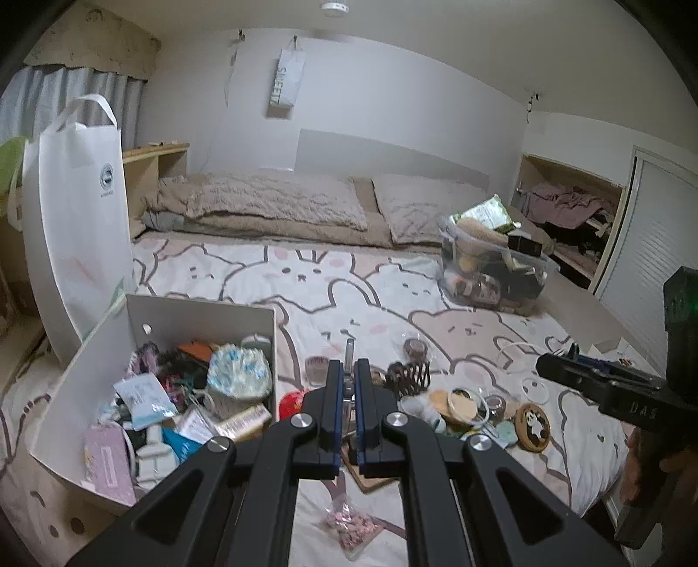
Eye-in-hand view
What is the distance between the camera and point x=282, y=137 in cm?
That's 109.0cm.
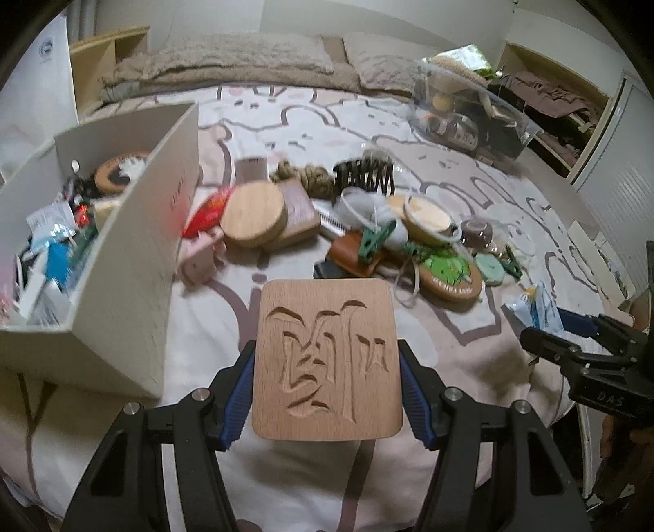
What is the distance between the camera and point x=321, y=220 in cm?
That's 24.3cm.
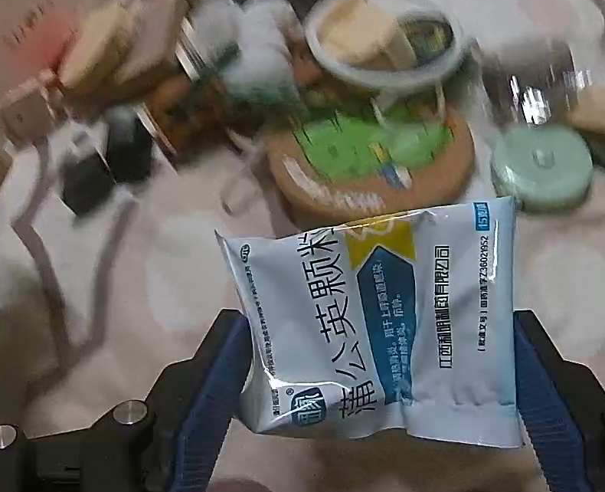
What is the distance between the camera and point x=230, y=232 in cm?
That's 22.3cm.
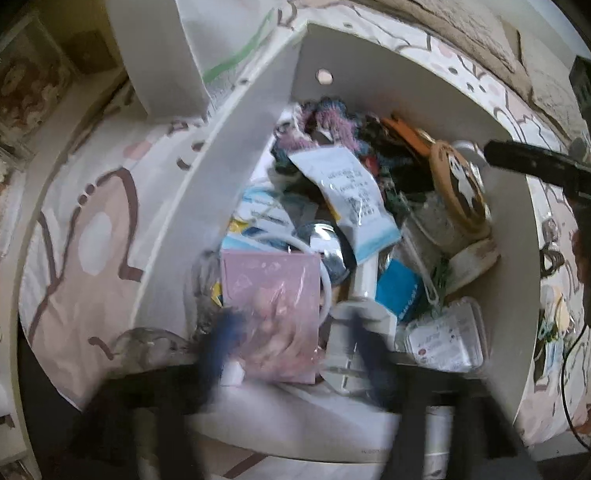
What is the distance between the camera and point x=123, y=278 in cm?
That's 17.6cm.
